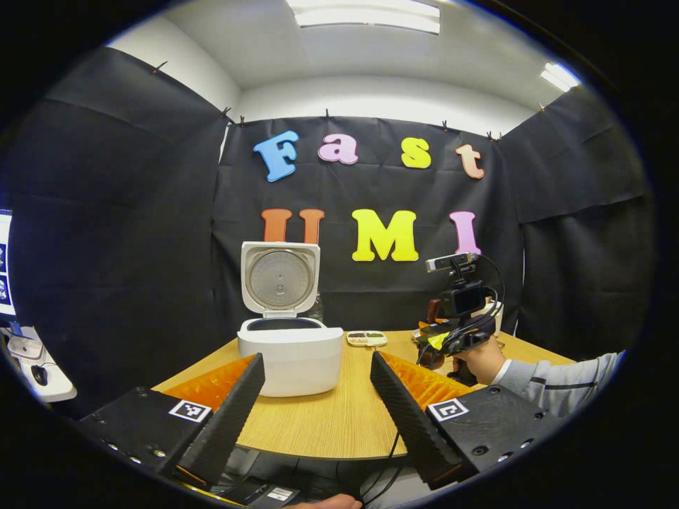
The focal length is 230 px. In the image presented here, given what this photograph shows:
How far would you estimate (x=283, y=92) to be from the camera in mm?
1455

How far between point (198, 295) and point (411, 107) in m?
1.868

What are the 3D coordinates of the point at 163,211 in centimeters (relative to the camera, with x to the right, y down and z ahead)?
(-71.3, -20.4, 70.2)

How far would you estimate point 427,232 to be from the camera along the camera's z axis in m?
1.048

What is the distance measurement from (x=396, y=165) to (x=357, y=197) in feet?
0.981

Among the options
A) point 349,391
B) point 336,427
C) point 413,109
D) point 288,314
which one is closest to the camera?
point 336,427

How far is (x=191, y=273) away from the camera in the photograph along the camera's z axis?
85.1 cm

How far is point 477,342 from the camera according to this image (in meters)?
0.260

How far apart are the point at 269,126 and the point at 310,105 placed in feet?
1.894

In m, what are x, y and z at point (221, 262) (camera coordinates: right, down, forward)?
(-0.580, 0.045, 1.008)

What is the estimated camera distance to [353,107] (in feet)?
4.124

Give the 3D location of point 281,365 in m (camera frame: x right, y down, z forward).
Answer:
(-0.101, 0.228, 0.351)

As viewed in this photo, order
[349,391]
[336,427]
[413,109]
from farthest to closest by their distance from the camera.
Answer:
[413,109] > [349,391] > [336,427]

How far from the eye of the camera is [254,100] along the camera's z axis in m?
1.475

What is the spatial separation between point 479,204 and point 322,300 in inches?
39.17

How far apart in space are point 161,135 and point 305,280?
0.943 m

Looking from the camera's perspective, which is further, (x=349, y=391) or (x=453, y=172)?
(x=453, y=172)

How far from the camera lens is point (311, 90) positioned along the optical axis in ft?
4.703

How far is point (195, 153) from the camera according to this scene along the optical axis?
833mm

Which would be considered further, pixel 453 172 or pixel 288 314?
pixel 453 172

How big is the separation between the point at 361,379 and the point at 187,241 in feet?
3.001

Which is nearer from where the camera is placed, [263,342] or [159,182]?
[263,342]

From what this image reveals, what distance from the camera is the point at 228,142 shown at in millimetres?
1056
